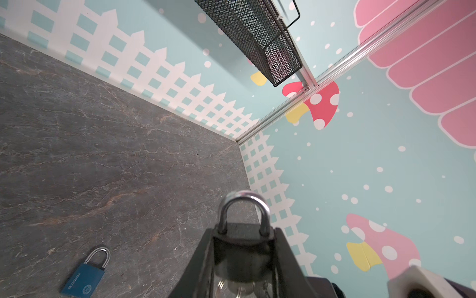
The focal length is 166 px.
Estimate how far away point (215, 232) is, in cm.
8.8
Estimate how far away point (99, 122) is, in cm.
38.3
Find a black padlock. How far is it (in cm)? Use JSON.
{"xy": [241, 250], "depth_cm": 8.2}
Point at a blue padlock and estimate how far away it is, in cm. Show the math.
Pixel: (85, 276)
Edge pixels: (77, 266), (99, 280)
Size in pixels = sqrt((99 - 77)^2 + (280 - 266)^2) = 26 px
Actual size: about 3.8 cm
Depth = focal length * actual size / size in pixels = 166 * 3.8 / 26 = 24.3 cm
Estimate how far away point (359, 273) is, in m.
0.485
